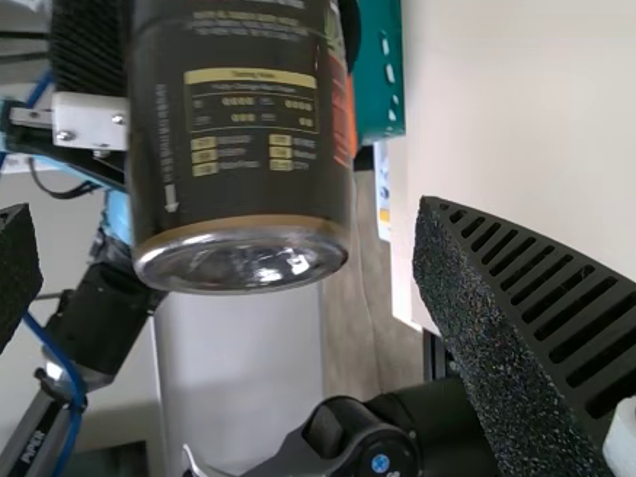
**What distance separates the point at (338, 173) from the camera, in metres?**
0.157 m.

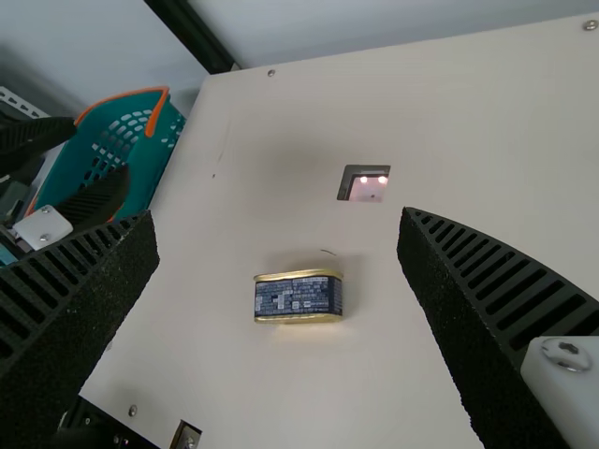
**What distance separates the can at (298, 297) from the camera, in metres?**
0.386 m.

